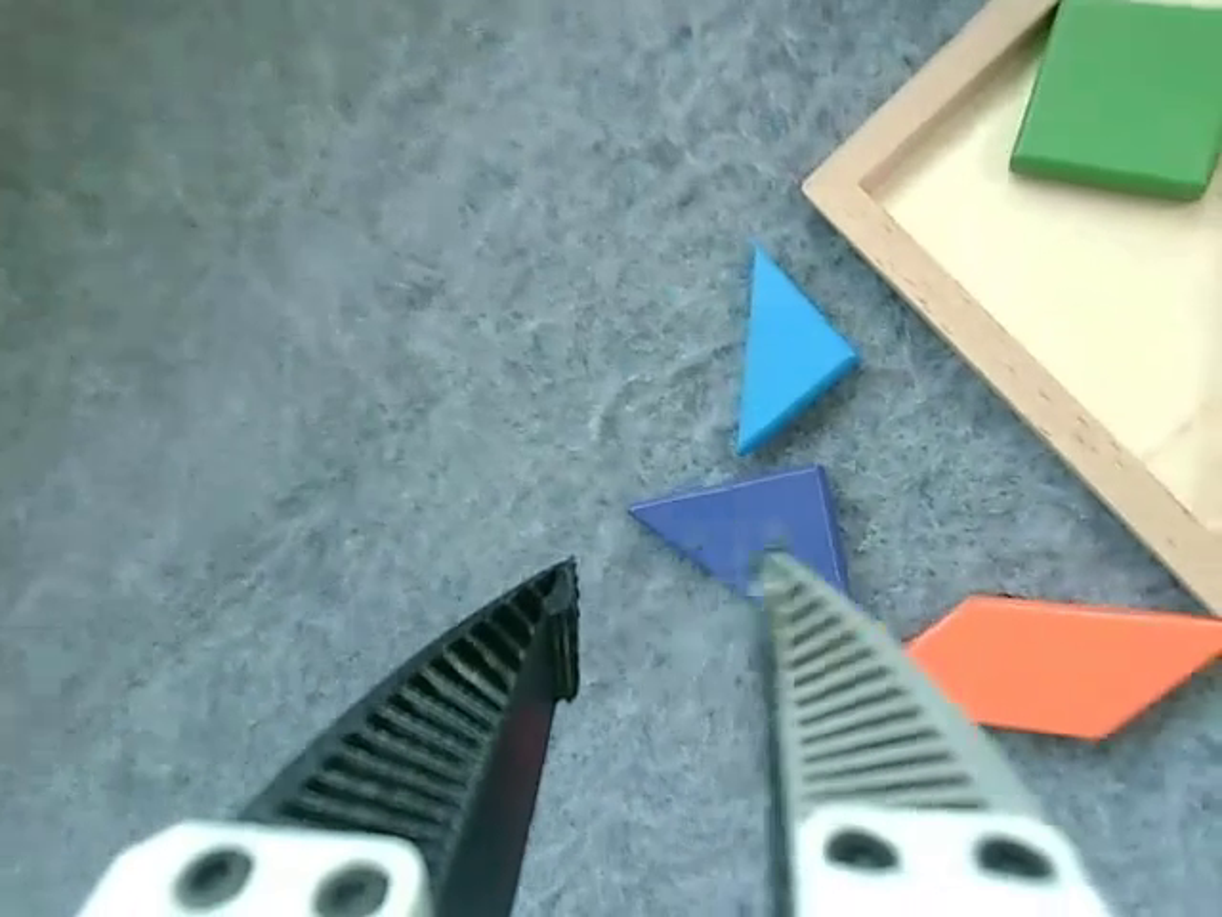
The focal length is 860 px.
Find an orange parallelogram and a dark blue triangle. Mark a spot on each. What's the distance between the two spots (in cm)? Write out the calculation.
Orange parallelogram: at (1068, 661), depth ≈ 16.9 cm
Dark blue triangle: at (755, 522), depth ≈ 19.4 cm
Gap across the image ≈ 6.2 cm
Depth gap = 19.4 − 16.9 = 2.5 cm
Total distance = √(gap across the image² + depth gap²) = √(6.2² + 2.5²) = 6.7 cm
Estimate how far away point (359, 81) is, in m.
0.250
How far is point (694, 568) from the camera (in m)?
0.209
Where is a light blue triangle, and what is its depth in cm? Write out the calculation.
Location: (787, 356)
Opposite edges: (745, 350), (858, 360)
Size in pixels = √((858 − 745)² + (360 − 350)²) = 113 px
True size ≈ 2.5 cm
Depth = focal length × true size / size in pixels = 860 × 2.5 / 113 = 19.0 cm
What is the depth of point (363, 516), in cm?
24.6
